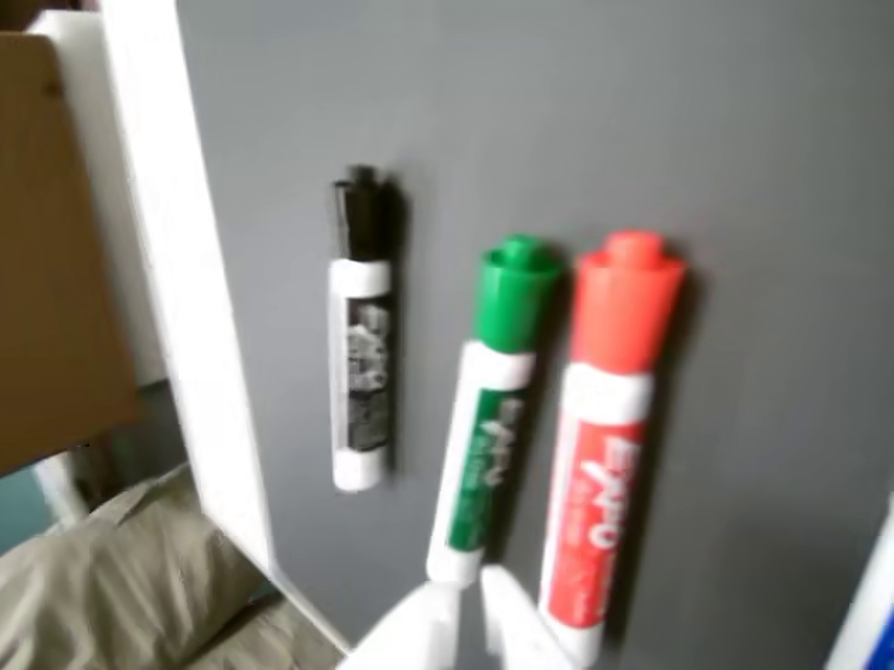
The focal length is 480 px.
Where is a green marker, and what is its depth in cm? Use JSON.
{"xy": [520, 271], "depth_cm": 10.4}
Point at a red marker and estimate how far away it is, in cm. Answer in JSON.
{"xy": [625, 289], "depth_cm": 8.6}
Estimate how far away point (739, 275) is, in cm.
8.6
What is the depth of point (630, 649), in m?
0.135
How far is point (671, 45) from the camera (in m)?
0.081
